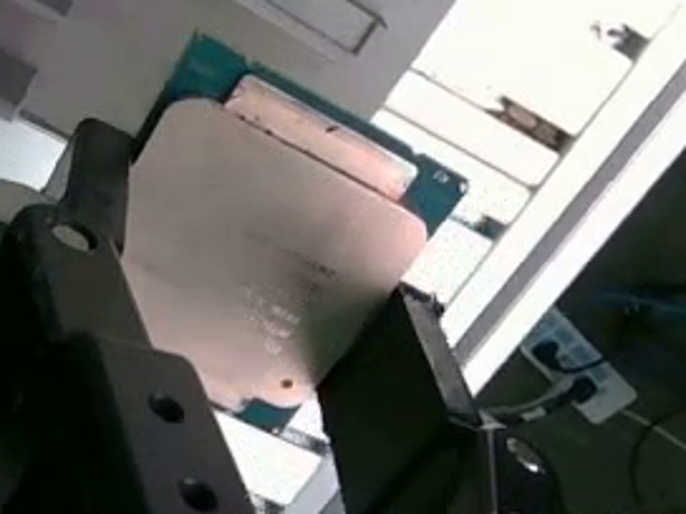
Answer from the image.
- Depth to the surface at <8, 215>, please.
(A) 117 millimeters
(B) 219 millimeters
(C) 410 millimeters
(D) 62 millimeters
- (A) 117 millimeters
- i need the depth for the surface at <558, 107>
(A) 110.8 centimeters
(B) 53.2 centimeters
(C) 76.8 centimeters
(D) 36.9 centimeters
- (D) 36.9 centimeters
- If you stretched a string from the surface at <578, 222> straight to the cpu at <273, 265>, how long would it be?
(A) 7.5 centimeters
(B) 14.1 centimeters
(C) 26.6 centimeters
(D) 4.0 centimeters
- (C) 26.6 centimeters
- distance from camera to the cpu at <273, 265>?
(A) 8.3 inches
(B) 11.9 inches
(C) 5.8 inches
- (C) 5.8 inches
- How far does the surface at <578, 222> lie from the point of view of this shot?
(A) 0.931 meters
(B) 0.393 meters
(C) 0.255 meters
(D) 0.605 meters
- (B) 0.393 meters
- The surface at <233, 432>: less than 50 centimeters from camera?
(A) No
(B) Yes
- (B) Yes
